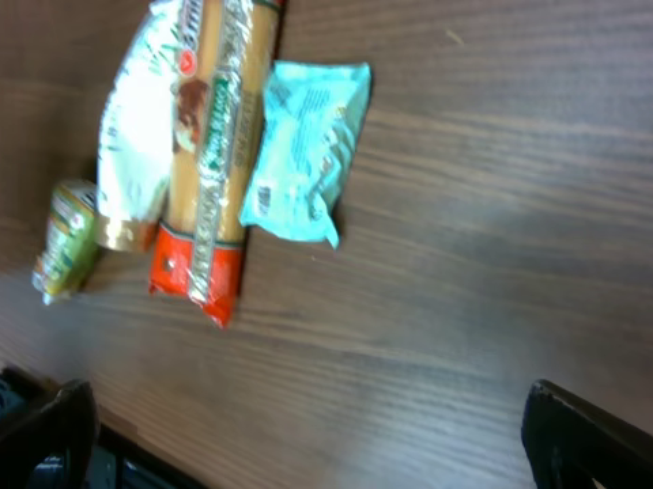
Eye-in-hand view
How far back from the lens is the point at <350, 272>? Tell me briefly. Maybe 333 millimeters.
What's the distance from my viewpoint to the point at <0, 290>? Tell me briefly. It's roughly 551 millimeters from the lens.
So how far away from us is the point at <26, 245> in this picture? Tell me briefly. Roughly 513 millimeters.
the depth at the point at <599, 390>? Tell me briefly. 272 millimeters.
